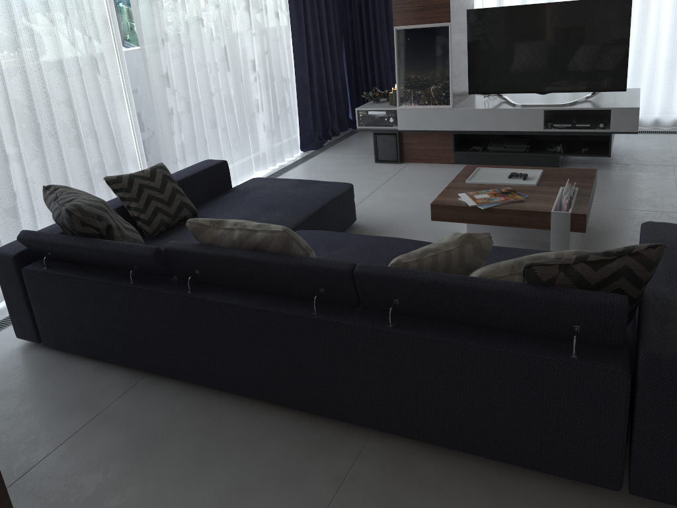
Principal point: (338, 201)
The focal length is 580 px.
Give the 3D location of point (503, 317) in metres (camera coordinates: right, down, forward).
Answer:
(0.50, 0.35, 1.76)

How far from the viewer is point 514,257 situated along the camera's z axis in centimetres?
256

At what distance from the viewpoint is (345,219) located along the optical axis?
12.4ft

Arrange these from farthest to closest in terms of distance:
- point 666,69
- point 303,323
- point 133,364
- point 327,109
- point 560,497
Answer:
point 327,109 → point 666,69 → point 133,364 → point 303,323 → point 560,497

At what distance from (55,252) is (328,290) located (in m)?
1.35

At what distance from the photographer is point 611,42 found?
14.6 feet

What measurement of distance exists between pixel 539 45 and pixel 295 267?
3.51m

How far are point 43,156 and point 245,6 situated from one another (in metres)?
2.31

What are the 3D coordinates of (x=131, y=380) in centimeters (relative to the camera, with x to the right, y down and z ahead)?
(-88, 76, 250)

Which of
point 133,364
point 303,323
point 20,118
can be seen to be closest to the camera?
point 303,323

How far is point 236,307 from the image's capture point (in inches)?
83.5

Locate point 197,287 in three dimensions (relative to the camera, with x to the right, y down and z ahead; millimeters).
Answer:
(-551, 334, 2280)

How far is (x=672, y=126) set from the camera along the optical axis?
5.64m

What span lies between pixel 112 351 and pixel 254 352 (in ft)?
2.58

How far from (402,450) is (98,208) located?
162cm

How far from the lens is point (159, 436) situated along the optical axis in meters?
2.14

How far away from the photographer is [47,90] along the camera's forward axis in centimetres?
346

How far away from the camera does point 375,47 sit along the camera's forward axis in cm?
661

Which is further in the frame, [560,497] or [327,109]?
[327,109]

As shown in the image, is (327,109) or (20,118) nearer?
(20,118)

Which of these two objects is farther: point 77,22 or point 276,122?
point 276,122

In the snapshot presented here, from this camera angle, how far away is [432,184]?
184 inches

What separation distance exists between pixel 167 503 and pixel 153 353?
0.71 m
